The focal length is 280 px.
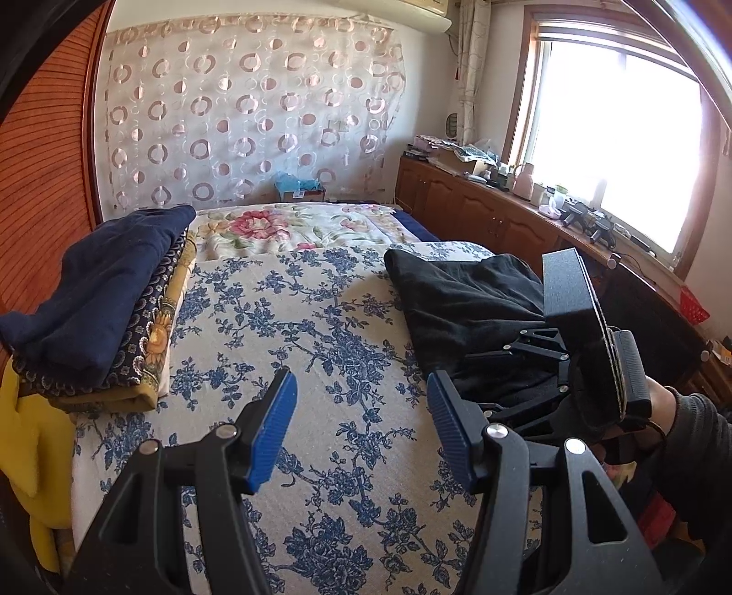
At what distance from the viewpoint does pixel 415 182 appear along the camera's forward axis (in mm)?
2053

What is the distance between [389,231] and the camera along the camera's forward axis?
1.264 metres

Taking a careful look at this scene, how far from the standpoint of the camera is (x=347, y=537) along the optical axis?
13.6cm

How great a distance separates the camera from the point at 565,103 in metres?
1.141

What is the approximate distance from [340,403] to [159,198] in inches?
82.98

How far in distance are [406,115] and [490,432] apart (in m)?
2.434

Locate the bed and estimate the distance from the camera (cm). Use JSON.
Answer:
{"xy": [320, 321], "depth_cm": 30.7}

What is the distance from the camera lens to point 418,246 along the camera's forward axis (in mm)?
509

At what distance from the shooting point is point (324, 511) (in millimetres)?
150

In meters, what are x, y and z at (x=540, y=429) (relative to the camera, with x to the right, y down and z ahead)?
(0.113, 0.080, 0.141)

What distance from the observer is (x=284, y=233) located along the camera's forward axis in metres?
1.065

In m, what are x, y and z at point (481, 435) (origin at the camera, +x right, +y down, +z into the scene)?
(0.035, 0.040, 0.072)

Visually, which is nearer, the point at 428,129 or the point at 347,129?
the point at 347,129

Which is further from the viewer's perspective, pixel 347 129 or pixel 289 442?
pixel 347 129

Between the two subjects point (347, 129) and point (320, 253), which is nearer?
point (320, 253)

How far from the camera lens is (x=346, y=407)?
0.735 feet

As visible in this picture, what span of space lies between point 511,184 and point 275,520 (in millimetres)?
1981

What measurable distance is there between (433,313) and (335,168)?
1.977 metres
